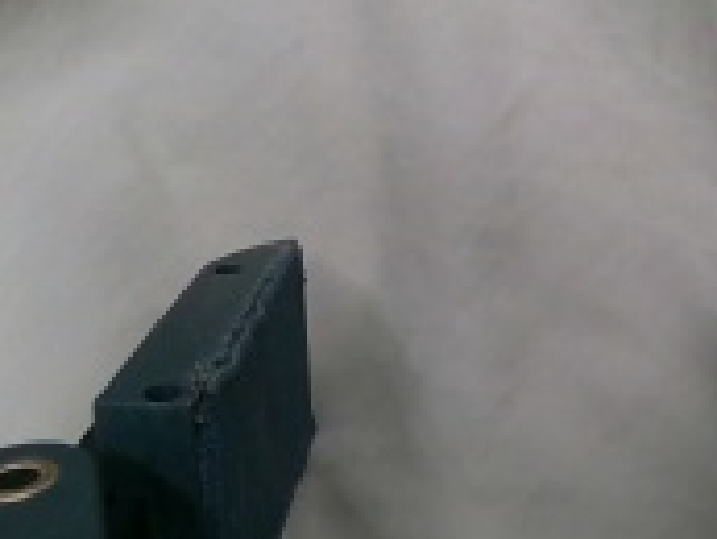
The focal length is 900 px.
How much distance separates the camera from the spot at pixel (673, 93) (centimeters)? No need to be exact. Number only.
12
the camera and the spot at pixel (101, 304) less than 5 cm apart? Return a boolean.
False
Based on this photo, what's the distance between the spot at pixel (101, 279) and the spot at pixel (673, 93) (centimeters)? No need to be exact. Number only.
8
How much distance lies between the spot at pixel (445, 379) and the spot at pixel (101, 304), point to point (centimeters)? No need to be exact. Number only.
5
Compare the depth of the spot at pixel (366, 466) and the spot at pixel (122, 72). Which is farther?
spot at pixel (122, 72)
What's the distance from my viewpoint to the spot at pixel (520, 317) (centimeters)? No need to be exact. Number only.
11
